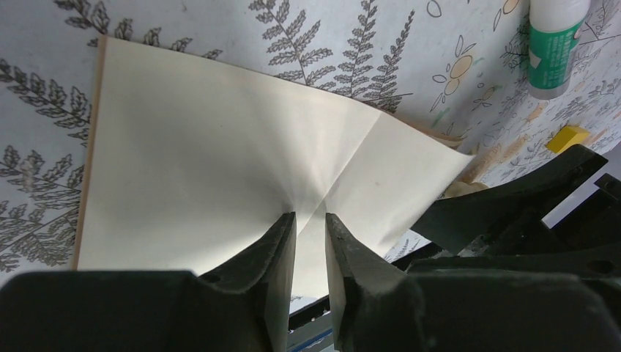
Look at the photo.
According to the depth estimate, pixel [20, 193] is 0.078 m from the camera.
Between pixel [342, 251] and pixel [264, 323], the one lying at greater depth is pixel [342, 251].
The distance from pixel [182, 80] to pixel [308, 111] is 0.044 m.
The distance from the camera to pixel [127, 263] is 0.114 m.
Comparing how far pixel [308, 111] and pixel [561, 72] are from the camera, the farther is pixel [561, 72].
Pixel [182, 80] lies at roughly 0.080 m from the camera.
